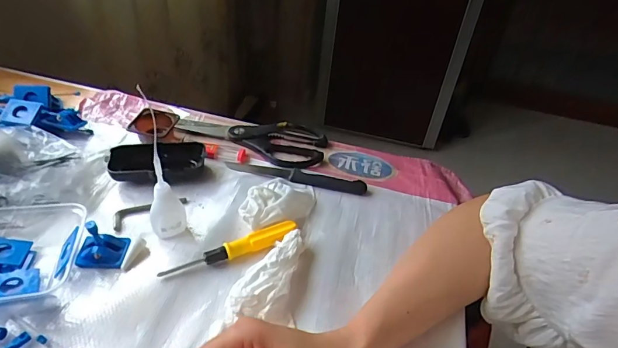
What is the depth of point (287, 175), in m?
0.52
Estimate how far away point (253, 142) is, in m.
0.58
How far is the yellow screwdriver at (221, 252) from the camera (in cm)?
42.5
